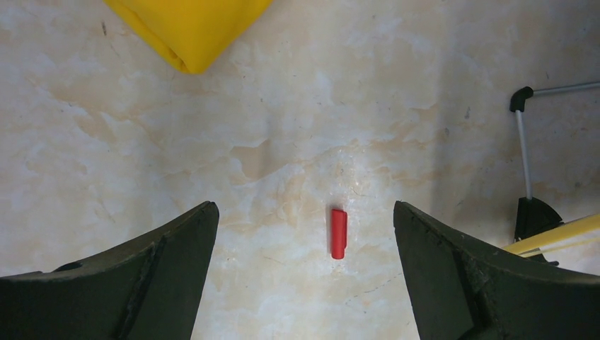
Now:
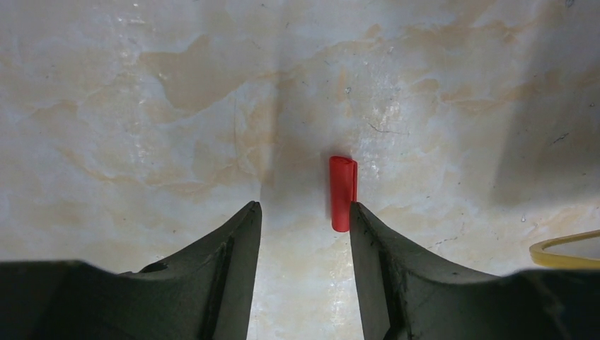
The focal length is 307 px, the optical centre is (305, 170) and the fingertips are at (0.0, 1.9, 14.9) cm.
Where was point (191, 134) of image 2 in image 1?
[252, 193]
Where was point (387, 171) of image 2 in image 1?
[364, 220]
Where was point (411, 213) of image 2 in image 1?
[380, 250]
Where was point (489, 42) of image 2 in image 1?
[412, 149]
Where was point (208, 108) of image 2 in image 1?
[264, 178]
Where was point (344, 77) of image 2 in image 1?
[340, 164]
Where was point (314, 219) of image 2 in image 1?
[320, 252]
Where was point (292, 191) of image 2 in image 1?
[307, 231]
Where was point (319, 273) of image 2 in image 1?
[321, 297]
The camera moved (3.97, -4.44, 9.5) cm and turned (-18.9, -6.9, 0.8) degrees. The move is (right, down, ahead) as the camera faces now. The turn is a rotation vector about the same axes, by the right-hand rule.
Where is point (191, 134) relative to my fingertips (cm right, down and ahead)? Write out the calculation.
In image 1: (252, 193)
Lens distortion: small
With the camera's turn undone = (252, 193) rotated by (18.9, 6.9, -0.8) degrees = (288, 91)
Shift in x = 288 - 191 = 97 px
Pixels from centre = 288 - 305 = -17 px
Depth = (focal length * move right - pixels from centre * move ahead) / shift = (307 * 3.97 - (-17) * 9.5) / 97 = (1218.79 - (-161.5)) / 97 = 1380.29 / 97 = 14.2 cm
Right of the camera = (x - centre x) * depth / focal length = (191 - 305) * 14.2 / 307 = -5.3 cm
Down from the camera = (y - centre y) * depth / focal length = (134 - 170) * 14.2 / 307 = -1.7 cm
Offset = (right, down, depth) - fingertips = (-5.3, -1.7, 14.2) - (0.0, 1.9, 14.9) = (-5.3, -3.6, -0.7) cm
Would the fingertips close on that exact spot? no
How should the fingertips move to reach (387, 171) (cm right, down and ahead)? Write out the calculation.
In image 1: (364, 220)
Lens distortion: small
With the camera's turn undone = (364, 220) rotated by (18.9, 6.9, -0.8) degrees = (404, 117)
Shift in y = 117 - 171 = -54 px
Pixels from centre = 117 - 170 = -53 px
Depth = (focal length * move down - pixels from centre * move ahead) / shift = (307 * (-4.44) - (-53) * 9.5) / (-54) = (-1363.08 - (-503.5)) / (-54) = -859.58 / (-54) = 15.9 cm
Right of the camera = (x - centre x) * depth / focal length = (387 - 305) * 15.9 / 307 = 4.2 cm
Down from the camera = (y - centre y) * depth / focal length = (171 - 170) * 15.9 / 307 = 0.1 cm
Offset = (right, down, depth) - fingertips = (4.2, 0.1, 15.9) - (0.0, 1.9, 14.9) = (4.2, -1.8, 1.0) cm
Would the fingertips close on that exact spot? no
